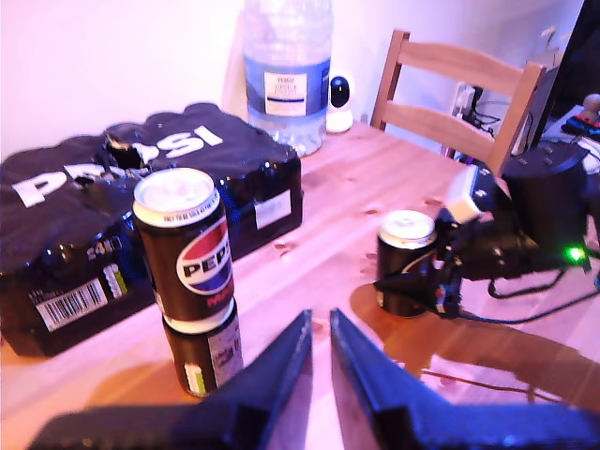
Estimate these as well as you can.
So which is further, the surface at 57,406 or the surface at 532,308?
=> The surface at 532,308
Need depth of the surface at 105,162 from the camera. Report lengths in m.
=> Roughly 0.573 m
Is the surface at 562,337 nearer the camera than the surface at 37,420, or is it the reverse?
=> The surface at 37,420
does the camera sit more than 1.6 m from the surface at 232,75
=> No
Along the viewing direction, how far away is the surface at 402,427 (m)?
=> Roughly 0.058 m
